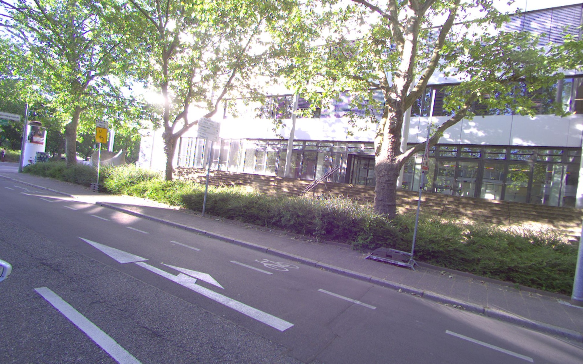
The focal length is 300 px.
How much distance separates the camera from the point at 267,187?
747 inches

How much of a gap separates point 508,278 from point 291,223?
18.3ft

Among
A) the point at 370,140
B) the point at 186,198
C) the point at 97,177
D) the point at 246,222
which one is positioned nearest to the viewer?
the point at 246,222

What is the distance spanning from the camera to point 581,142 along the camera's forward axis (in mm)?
15591

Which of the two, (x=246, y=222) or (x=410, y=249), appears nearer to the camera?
(x=410, y=249)

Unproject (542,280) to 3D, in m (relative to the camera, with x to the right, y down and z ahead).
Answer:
(5.26, 1.83, 6.32)

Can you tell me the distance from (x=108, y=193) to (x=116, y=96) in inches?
359

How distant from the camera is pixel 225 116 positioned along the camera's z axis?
29.6 meters

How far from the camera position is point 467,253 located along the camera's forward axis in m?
7.40

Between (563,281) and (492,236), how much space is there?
1.73 m

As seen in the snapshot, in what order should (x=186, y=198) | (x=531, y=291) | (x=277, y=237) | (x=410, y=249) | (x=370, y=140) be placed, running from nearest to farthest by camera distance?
(x=531, y=291)
(x=410, y=249)
(x=277, y=237)
(x=186, y=198)
(x=370, y=140)

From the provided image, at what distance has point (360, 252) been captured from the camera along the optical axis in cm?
805

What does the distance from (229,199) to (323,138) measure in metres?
13.4

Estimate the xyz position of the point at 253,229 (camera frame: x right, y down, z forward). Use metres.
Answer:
(-1.29, 1.26, 9.97)

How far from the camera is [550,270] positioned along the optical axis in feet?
20.9

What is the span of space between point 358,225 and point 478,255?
2949 millimetres

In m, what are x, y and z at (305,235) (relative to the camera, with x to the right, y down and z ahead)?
(0.41, 1.36, 9.24)

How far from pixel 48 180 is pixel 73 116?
162 inches

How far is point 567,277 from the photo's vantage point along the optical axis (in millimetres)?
6272

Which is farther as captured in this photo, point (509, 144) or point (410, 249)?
point (509, 144)

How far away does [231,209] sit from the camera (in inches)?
427

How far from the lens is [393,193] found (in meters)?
8.61

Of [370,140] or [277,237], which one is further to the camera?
[370,140]
